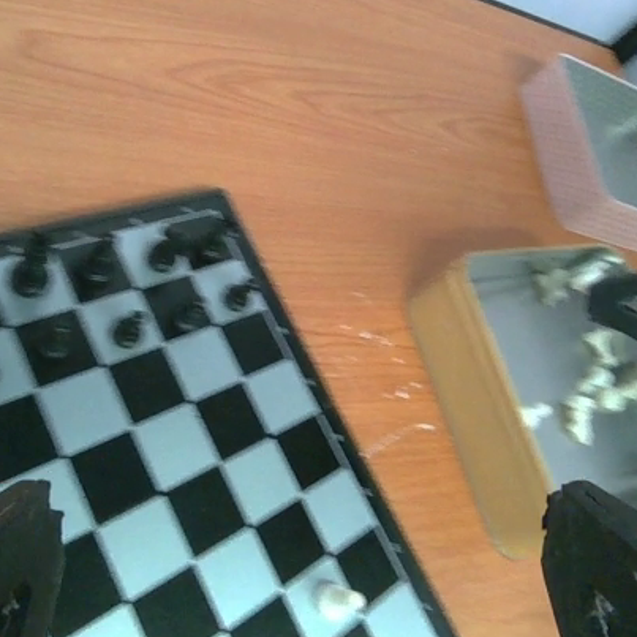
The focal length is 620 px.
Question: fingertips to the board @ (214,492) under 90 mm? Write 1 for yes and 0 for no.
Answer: 0

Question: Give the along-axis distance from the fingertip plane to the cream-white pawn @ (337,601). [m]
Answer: 0.124 m in the pointing direction.

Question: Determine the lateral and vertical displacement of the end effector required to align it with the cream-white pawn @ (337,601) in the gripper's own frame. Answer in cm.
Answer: The in-plane displacement from the gripper axis to the cream-white pawn @ (337,601) amounts to 1.6 cm right and 17.1 cm down.

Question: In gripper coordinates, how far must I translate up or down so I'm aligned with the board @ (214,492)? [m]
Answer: The up/down offset of the board @ (214,492) from the tool axis, in the tool frame, is 0.130 m down.

